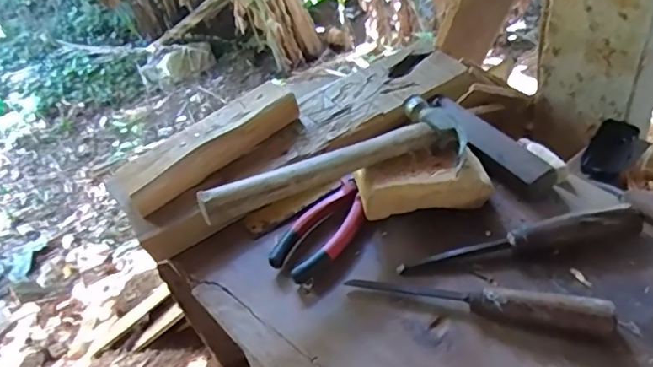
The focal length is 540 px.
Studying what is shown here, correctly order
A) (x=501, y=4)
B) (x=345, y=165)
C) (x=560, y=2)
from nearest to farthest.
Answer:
(x=345, y=165) → (x=560, y=2) → (x=501, y=4)

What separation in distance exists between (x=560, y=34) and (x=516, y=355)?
495mm

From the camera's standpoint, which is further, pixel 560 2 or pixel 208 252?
pixel 560 2

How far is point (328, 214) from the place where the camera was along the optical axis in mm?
595

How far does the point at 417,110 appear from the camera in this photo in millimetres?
608

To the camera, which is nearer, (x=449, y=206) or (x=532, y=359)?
(x=532, y=359)

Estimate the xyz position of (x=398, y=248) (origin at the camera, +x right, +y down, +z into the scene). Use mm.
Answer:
(77, 69, 572)

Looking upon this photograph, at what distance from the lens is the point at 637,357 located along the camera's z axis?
432 mm

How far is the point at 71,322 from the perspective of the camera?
2.341 m

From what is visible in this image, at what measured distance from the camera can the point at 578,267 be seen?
499 millimetres

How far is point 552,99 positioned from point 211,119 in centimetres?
53.9

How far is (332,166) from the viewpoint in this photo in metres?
0.536

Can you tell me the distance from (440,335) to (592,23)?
0.487 m

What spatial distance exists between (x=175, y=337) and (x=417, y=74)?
116.7cm

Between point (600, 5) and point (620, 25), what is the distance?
0.124 feet

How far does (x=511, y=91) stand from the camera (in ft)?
2.696

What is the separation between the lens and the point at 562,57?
77.1 centimetres

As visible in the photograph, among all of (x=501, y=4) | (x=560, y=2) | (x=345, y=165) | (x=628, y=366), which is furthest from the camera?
(x=501, y=4)

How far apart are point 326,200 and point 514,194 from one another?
208 mm

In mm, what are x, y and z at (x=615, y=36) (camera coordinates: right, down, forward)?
(387, -196, 678)

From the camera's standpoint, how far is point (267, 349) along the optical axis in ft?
1.679

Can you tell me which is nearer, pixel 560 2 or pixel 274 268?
pixel 274 268

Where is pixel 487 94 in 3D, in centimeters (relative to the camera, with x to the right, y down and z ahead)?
(25.0, -13.7, 80.6)
